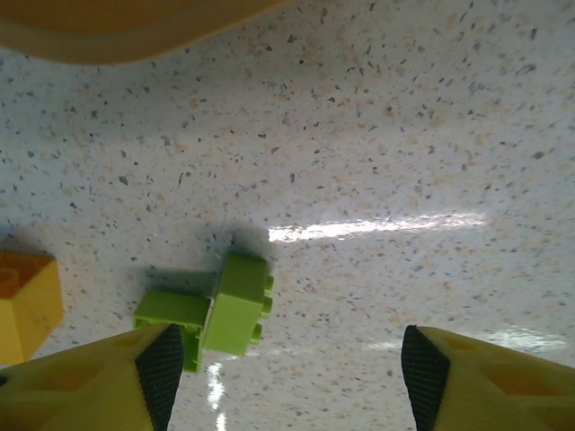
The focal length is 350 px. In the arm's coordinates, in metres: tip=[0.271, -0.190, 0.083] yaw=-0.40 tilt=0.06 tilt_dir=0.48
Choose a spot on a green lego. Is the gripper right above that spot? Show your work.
Green lego: at (243, 303)
Spot straight below the gripper: (286, 224)
Gap right in the image ≈ -0.018 m
Gap up in the image ≈ -0.021 m
Image right, in the arm's axes = (cos(yaw), sin(yaw)) = (cos(-0.40), sin(-0.40)) = (0.921, -0.389)
Image up, in the arm's axes = (-sin(yaw), cos(yaw)) = (0.389, 0.921)
Move = gap right × image right + gap up × image up = -0.018 × (0.921, -0.389) + (-0.021) × (0.389, 0.921) = (-0.025, -0.012) m
Goal = tip + move = (0.271, -0.190) + (-0.025, -0.012) = (0.246, -0.202) m
Length of the move = √((-0.025)² + (-0.012)²) = 0.028 m
Lined up (within 0.02 m)? 0.028 ≥ 0.02, so no
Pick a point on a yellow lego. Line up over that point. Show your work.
Yellow lego: at (30, 298)
Spot straight below the gripper: (286, 224)
Gap right in the image ≈ -0.112 m
Gap up in the image ≈ -0.026 m
Image right, in the arm's axes = (cos(yaw), sin(yaw)) = (cos(-0.40), sin(-0.40)) = (0.921, -0.389)
Image up, in the arm's axes = (-sin(yaw), cos(yaw)) = (0.389, 0.921)
Move = gap right × image right + gap up × image up = -0.112 × (0.921, -0.389) + (-0.026) × (0.389, 0.921) = (-0.113, 0.020) m
Goal = tip + move = (0.271, -0.190) + (-0.113, 0.020) = (0.158, -0.170) m
Length of the move = √((-0.113)² + 0.020²) = 0.115 m
Lined up already (within 0.02 m)? 0.115 ≥ 0.02, so no
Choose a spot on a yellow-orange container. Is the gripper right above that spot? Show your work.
Yellow-orange container: at (86, 31)
Spot straight below the gripper: (286, 224)
Gap right in the image ≈ -0.041 m
Gap up in the image ≈ 0.075 m
Image right, in the arm's axes = (cos(yaw), sin(yaw)) = (cos(-0.40), sin(-0.40)) = (0.921, -0.389)
Image up, in the arm's axes = (-sin(yaw), cos(yaw)) = (0.389, 0.921)
Move = gap right × image right + gap up × image up = -0.041 × (0.921, -0.389) + 0.075 × (0.389, 0.921) = (-0.009, 0.085) m
Goal = tip + move = (0.271, -0.190) + (-0.009, 0.085) = (0.262, -0.105) m
Length of the move = √((-0.009)² + 0.085²) = 0.085 m
Lined up (within 0.02 m)? 0.085 ≥ 0.02, so no
